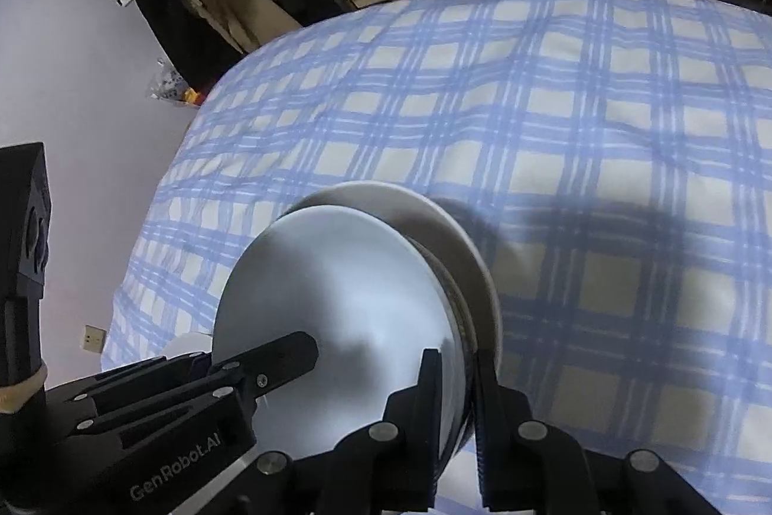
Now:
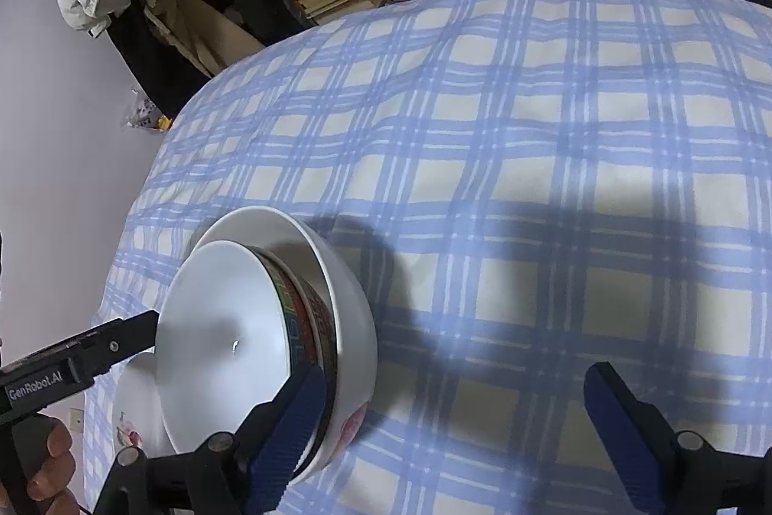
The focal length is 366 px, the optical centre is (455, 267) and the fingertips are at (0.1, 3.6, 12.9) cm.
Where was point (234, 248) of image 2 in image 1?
[354, 216]
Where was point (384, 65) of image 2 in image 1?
[466, 51]
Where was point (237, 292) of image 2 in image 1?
[349, 263]
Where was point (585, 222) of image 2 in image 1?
[679, 225]
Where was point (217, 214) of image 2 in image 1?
[282, 188]
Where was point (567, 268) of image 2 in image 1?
[666, 267]
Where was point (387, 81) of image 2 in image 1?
[472, 68]
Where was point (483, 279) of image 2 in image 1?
[588, 271]
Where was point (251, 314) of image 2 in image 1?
[362, 287]
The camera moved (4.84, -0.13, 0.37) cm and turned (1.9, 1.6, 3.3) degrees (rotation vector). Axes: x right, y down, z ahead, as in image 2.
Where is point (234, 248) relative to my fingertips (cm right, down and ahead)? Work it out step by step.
Same point in image 1: (354, 216)
Lens distortion: too large to triangulate
Estimated depth: about 13.9 cm
Right of the camera: about -9.7 cm
Down from the camera: about -0.8 cm
Offset = (right, down, depth) - fingertips = (-9.7, -0.8, 13.9) - (0.1, 3.6, 12.9) = (-9.8, -4.4, 1.0) cm
Between the fingers? no
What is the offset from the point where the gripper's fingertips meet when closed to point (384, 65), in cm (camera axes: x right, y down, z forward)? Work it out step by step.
Same point in image 1: (466, 51)
Lens distortion: too large to triangulate
Estimated depth: about 25.3 cm
Right of the camera: about -5.6 cm
Down from the camera: about -15.9 cm
Offset = (right, down, depth) - fingertips = (-5.6, -15.9, 25.3) - (0.1, 3.6, 12.9) = (-5.7, -19.5, 12.4) cm
Between the fingers? no
